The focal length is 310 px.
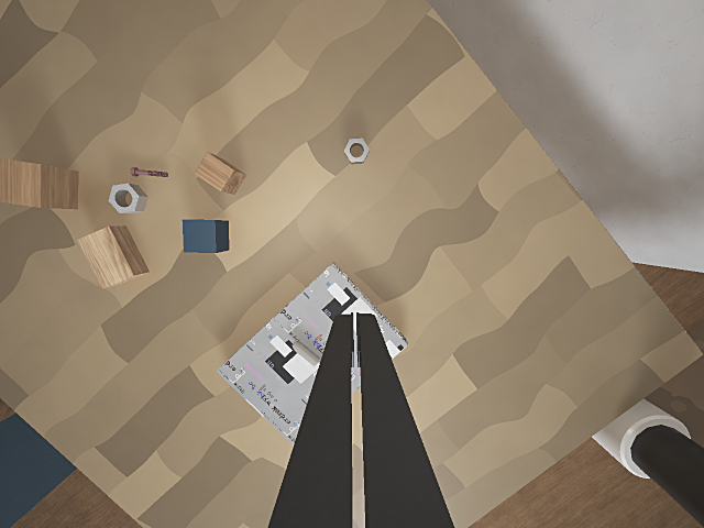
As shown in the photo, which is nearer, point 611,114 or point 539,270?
point 539,270

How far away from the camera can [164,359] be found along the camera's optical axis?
0.406m

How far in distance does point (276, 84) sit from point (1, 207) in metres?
0.373

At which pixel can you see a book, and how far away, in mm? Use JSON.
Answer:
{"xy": [282, 366], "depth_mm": 383}

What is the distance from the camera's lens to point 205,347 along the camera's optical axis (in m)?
0.403

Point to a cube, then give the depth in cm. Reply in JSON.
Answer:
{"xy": [205, 235], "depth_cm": 34.7}

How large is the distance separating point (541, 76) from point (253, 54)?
0.434 m

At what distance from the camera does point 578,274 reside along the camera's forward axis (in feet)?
1.265

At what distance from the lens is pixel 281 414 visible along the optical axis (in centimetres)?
39.1

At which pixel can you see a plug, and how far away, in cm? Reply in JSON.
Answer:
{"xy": [306, 353], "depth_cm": 36.7}

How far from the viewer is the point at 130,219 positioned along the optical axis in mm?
382

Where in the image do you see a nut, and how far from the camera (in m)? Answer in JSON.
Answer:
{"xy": [351, 145], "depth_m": 0.356}

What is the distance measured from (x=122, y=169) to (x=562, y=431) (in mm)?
656

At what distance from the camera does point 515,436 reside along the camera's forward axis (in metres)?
0.416

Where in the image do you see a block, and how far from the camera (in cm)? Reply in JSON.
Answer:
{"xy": [220, 174], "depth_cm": 33.3}

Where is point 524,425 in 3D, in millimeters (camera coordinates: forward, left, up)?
(414, -231, -216)

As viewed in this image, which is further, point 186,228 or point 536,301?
point 536,301

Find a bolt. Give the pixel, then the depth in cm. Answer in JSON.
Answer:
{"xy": [147, 173], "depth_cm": 36.7}

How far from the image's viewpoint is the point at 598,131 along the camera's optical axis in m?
0.471

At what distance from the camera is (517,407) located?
411 millimetres

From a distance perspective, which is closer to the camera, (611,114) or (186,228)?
(186,228)

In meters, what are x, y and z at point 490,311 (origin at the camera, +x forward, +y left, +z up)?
(0.393, -0.176, -0.061)

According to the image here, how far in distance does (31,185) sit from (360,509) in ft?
1.861
